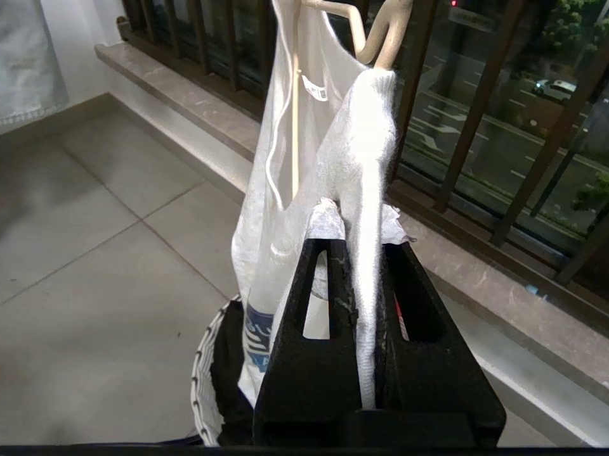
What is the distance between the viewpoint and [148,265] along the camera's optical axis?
122.4 cm

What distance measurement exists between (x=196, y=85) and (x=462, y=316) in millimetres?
1012

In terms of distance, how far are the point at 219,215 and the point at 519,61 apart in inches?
36.87

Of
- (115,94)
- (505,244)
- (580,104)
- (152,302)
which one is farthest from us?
(115,94)

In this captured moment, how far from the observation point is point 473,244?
0.84 m

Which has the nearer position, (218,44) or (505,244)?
(505,244)

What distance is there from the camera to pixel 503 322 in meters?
0.79

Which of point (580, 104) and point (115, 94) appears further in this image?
point (115, 94)

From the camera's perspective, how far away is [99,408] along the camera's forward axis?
102.0cm

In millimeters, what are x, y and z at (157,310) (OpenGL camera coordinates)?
(-406, -227, -1142)

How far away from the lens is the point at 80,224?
132.9 cm

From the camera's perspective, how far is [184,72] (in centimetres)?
129.0

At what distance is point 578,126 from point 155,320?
1.05 m

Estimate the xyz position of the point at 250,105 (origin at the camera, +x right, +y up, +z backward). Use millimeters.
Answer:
(-151, 343, -1151)

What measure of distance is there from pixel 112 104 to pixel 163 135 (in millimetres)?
362

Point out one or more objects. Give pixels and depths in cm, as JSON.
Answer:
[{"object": "tiled floor", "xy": [69, 285], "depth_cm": 120.9}]

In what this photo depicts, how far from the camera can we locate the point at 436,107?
2.582 ft

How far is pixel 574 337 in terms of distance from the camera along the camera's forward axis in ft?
2.45
